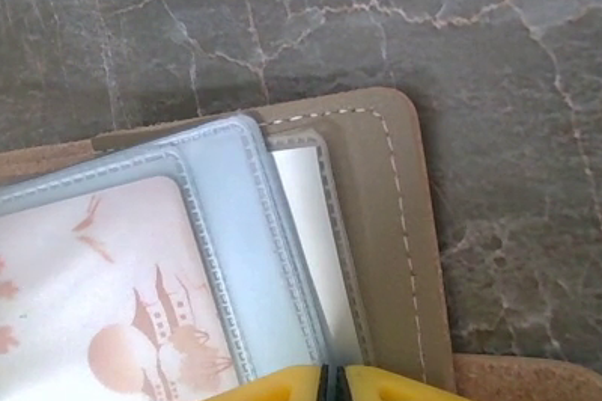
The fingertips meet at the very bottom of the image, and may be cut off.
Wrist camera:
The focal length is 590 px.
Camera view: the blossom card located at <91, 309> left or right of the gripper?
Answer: Left.
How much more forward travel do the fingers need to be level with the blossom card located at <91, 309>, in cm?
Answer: 1 cm.
